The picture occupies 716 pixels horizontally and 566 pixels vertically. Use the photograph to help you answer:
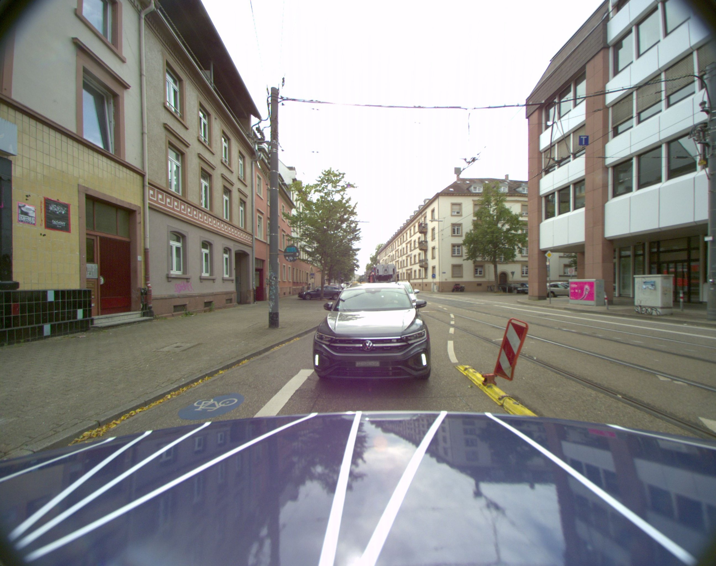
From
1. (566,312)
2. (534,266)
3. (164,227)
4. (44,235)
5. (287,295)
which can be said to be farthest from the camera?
(287,295)

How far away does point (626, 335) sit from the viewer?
7497 mm

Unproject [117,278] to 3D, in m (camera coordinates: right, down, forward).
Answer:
(-7.63, -0.24, 7.94)

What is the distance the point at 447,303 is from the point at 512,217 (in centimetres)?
2003

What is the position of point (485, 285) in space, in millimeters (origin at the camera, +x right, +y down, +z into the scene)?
(19497, -117, 38990)

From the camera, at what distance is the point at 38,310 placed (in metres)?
5.67

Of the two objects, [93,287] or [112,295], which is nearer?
[93,287]

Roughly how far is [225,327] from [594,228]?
20055mm

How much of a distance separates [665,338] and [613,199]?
35.9ft

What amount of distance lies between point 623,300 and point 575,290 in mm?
5469

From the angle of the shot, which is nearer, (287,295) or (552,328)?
(552,328)

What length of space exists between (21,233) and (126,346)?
3.17m

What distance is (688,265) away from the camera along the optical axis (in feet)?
44.9

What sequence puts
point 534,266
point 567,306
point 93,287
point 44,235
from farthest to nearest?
point 534,266 > point 567,306 > point 93,287 > point 44,235

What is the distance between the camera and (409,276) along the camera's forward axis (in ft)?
196

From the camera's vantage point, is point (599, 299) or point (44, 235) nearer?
point (44, 235)

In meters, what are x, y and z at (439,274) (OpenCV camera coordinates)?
(12.46, -1.85, 39.18)

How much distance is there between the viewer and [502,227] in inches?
1400

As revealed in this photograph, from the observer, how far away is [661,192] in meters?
11.7

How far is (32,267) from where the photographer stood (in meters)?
5.65

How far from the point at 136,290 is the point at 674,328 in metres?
18.7

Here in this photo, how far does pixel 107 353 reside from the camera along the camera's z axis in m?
5.57

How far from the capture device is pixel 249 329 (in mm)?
8931
